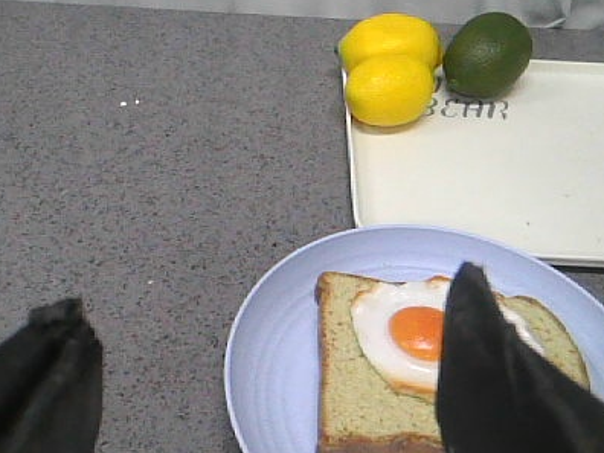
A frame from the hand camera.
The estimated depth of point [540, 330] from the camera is 42.3 centimetres.
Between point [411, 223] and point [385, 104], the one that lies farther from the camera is point [385, 104].
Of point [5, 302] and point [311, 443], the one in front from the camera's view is point [311, 443].
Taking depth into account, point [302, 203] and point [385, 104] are 11.0 centimetres apart.
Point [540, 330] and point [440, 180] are 16.7 centimetres apart.
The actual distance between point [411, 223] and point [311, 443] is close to 15.7 centimetres.
